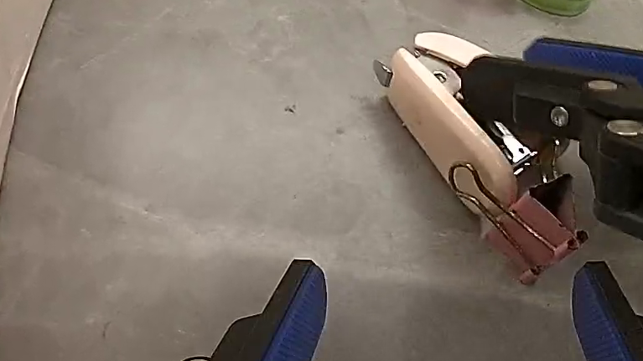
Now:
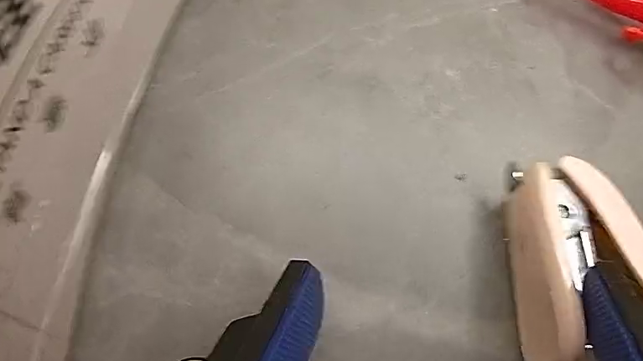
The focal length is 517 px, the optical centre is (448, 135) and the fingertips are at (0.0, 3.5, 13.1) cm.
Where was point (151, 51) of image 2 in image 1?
[30, 47]
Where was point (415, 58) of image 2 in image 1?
[249, 11]
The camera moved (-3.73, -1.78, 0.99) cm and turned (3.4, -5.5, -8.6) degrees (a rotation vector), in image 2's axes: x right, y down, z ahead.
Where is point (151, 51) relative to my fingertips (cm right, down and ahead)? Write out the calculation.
Same point in image 1: (30, 47)
Lens distortion: too large to triangulate
Depth: about 14.0 cm
Right of the camera: about -9.2 cm
Down from the camera: about -2.6 cm
From the fingertips = (right, down, depth) - fingertips = (-9.2, -2.6, 14.0) - (0.0, 3.5, 13.1) = (-9.2, -6.1, 0.9) cm
Is that point where the fingertips would close? no
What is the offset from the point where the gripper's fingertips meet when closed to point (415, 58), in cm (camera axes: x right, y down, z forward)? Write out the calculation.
Same point in image 1: (249, 11)
Lens distortion: too large to triangulate
Depth: about 17.6 cm
Right of the camera = (x - centre x) * depth / focal length = (415 - 448) * 17.6 / 517 = -1.1 cm
Down from the camera = (y - centre y) * depth / focal length = (58 - 135) * 17.6 / 517 = -2.6 cm
From the fingertips = (right, down, depth) - fingertips = (-1.1, -2.6, 17.6) - (0.0, 3.5, 13.1) = (-1.1, -6.1, 4.5) cm
Is that point where the fingertips would close? no
